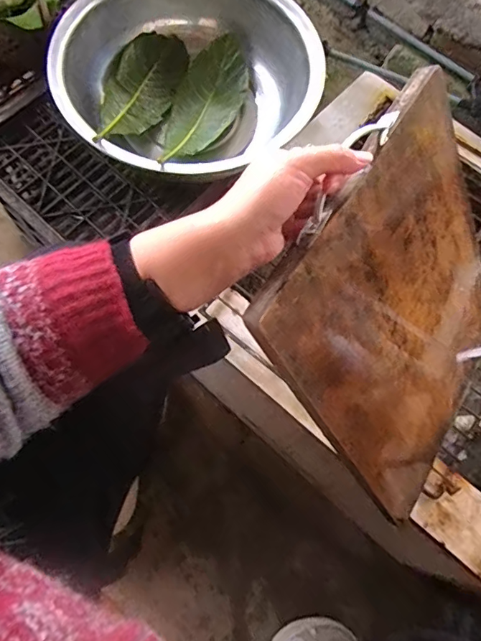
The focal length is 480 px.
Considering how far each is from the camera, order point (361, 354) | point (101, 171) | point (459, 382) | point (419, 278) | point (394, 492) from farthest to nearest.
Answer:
1. point (101, 171)
2. point (459, 382)
3. point (394, 492)
4. point (419, 278)
5. point (361, 354)

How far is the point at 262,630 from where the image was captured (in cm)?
82.2

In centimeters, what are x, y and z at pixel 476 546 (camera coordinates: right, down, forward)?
(27.8, 26.1, 63.1)

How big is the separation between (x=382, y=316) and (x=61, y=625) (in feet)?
1.07

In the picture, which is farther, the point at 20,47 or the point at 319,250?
the point at 20,47

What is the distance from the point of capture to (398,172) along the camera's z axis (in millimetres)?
401

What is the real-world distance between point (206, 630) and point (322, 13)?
1116 mm

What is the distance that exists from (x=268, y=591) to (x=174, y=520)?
0.18 m

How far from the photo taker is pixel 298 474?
2.868 ft

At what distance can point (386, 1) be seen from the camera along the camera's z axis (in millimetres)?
796

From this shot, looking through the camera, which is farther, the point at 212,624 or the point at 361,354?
the point at 212,624

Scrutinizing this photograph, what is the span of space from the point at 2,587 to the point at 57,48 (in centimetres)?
62.7

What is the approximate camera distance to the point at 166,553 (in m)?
0.81

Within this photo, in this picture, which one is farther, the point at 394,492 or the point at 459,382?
the point at 459,382

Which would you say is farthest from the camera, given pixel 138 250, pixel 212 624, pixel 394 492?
pixel 212 624

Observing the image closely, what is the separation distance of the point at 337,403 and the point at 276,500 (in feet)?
1.63

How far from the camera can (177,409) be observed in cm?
86.5

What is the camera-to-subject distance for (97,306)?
311mm

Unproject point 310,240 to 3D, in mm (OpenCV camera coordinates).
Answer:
(50, -61, 345)

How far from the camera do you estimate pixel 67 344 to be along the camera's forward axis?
31.3 cm

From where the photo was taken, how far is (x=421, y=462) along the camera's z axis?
0.60 m

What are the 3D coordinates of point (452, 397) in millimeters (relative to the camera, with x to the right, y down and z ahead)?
(255, 86, 615)

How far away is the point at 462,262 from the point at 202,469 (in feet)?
1.78
